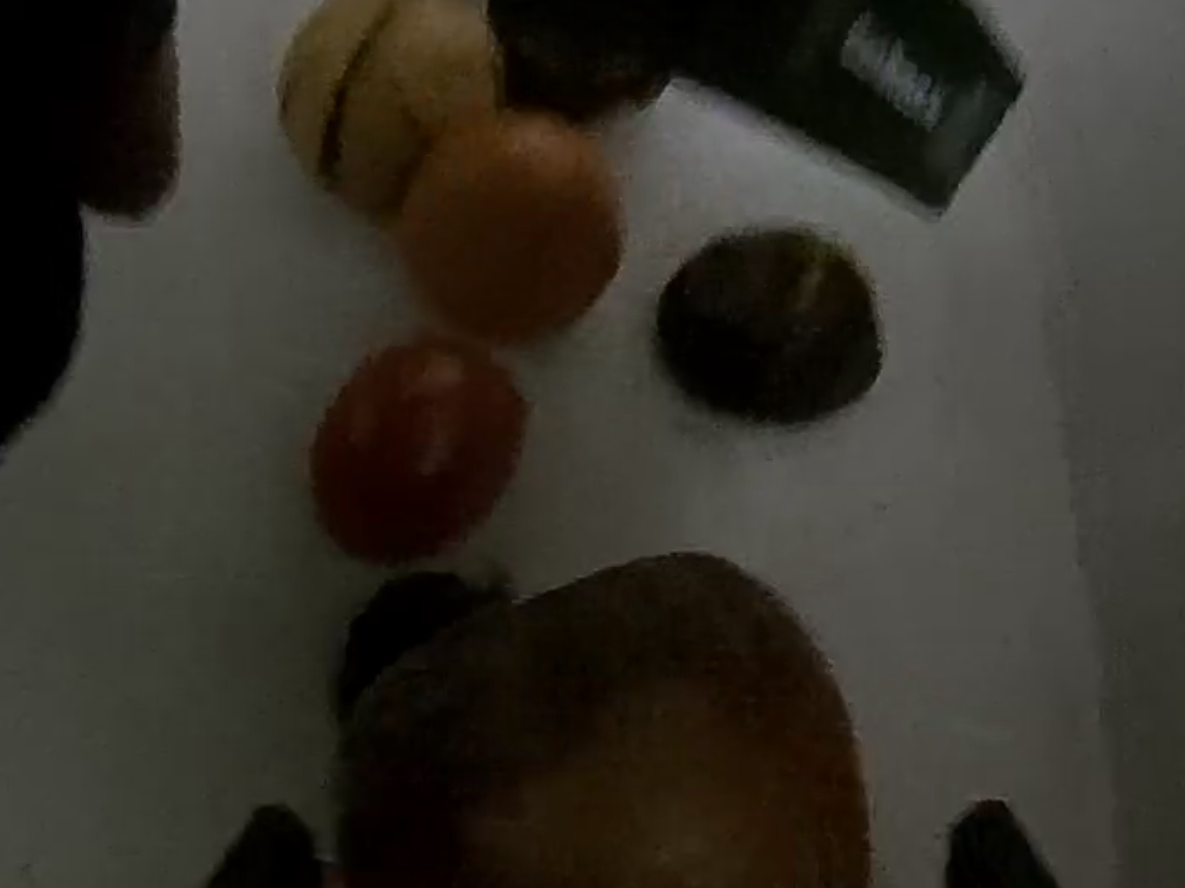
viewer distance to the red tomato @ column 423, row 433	17.3 cm.
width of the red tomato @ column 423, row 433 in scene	3.3 cm.
